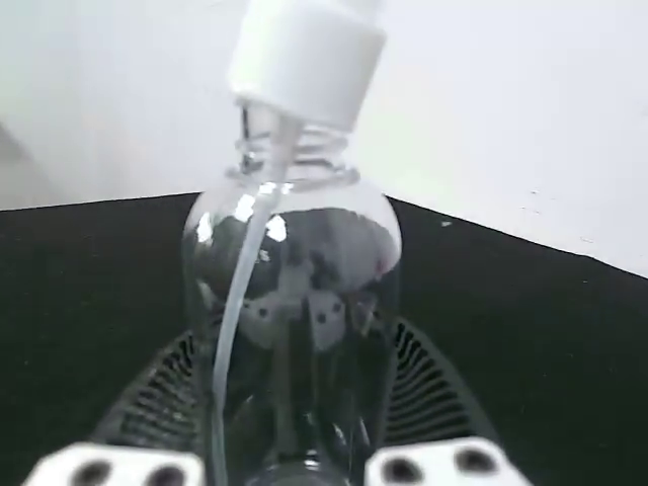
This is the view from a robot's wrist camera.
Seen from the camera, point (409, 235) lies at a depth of 33 cm.
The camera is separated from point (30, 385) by 16 cm.
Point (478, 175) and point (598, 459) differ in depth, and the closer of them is point (598, 459).
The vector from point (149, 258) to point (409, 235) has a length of 17 cm.
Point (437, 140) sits 44 cm from the camera.
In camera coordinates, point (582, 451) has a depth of 15 cm.
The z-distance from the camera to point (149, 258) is 26 cm.
